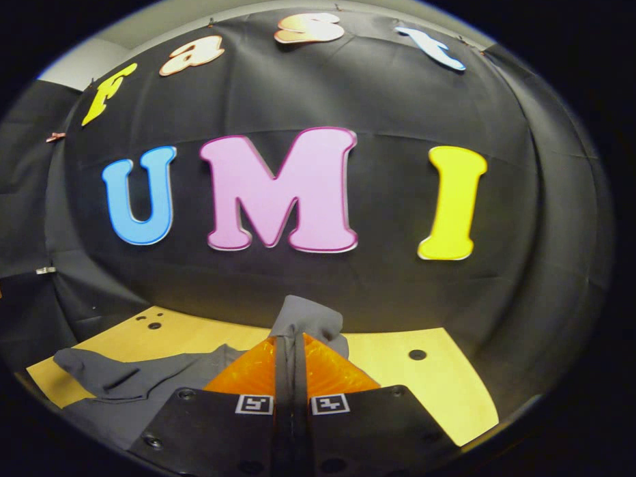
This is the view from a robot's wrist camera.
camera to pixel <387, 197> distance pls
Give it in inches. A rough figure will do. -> 18 in
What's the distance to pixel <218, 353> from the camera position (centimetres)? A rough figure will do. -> 46 cm
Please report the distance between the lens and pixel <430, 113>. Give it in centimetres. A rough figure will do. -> 40 cm
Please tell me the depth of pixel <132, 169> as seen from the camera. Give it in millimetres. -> 440 mm
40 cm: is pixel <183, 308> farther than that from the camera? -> yep
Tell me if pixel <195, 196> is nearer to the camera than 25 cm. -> nope
